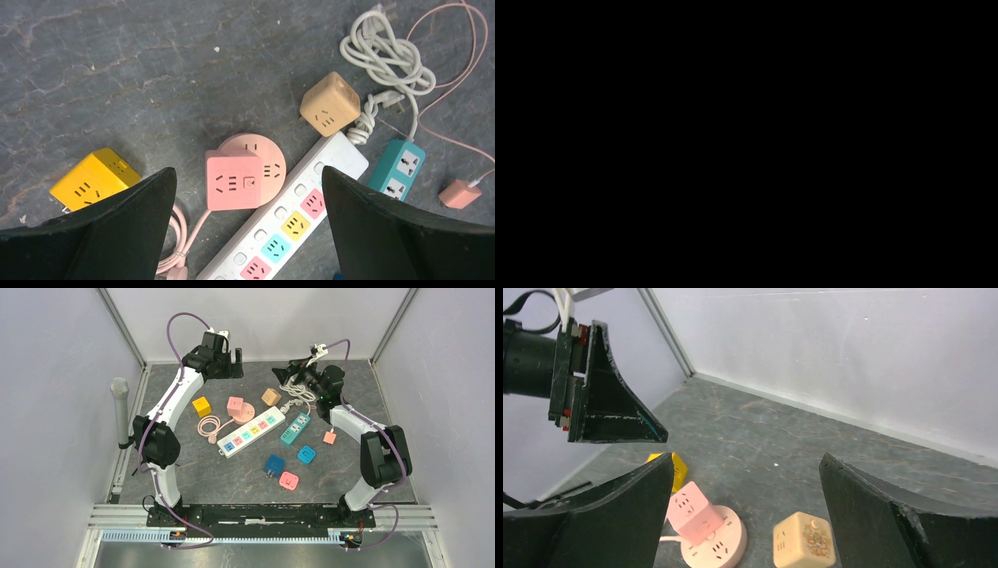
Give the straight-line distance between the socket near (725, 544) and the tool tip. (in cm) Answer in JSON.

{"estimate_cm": 26.8}

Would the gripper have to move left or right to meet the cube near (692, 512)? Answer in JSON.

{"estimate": "left"}

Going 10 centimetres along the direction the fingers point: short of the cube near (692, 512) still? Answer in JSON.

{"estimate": false}

